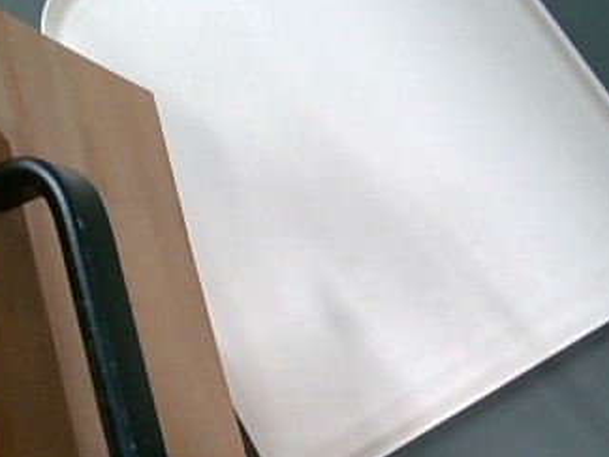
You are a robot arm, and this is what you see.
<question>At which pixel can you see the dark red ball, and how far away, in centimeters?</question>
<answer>This photo doesn't show any dark red ball.</answer>
<question>Where in the image can you see a black handle?</question>
<answer>(x=119, y=427)</answer>
